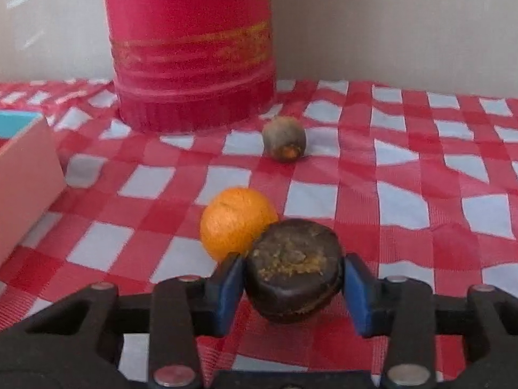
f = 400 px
<question>If objects were handed over in order from the top of the image to the bottom, which of the small grey-brown fruit near (284, 138) or the dark brown shrivelled fruit near (294, 269) would be handed over first?
A) the small grey-brown fruit
B) the dark brown shrivelled fruit</question>
<answer>A)</answer>
<question>A helper must lay a rope straight from the camera to one object. Which requires the longest rope, the small grey-brown fruit near (284, 138) or the dark brown shrivelled fruit near (294, 269)?
A) the small grey-brown fruit
B) the dark brown shrivelled fruit</question>
<answer>A)</answer>
